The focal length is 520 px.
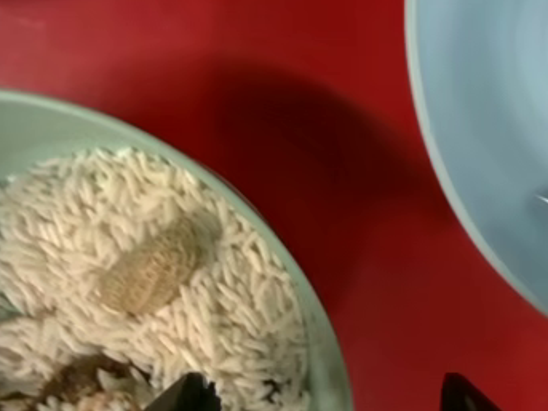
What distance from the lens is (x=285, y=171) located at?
0.127 meters

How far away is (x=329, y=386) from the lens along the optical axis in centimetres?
9.9

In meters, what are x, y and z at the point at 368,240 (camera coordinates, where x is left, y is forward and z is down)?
(-0.024, 0.129, 0.009)

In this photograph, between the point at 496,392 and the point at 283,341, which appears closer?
the point at 283,341

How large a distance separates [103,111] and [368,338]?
0.087m

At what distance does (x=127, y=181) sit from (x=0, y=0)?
0.052 meters

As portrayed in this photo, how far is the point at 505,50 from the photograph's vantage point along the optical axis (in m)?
0.112

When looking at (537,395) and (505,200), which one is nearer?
(505,200)

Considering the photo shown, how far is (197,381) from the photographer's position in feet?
0.293

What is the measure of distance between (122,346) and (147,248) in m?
0.023

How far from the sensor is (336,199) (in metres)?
0.127

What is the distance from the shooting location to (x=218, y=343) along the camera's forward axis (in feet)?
0.359

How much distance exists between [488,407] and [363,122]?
2.77 inches

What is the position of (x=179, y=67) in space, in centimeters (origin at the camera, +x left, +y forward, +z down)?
(2.1, 12.4, -3.2)

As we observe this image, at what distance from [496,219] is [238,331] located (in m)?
0.056

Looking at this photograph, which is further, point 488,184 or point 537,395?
point 537,395

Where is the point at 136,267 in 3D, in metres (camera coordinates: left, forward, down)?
(0.028, 0.111, 0.013)

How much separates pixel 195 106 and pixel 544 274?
0.084 metres

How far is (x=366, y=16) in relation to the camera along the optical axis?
4.60 inches

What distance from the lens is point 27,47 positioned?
127 millimetres

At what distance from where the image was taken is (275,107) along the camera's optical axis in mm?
124
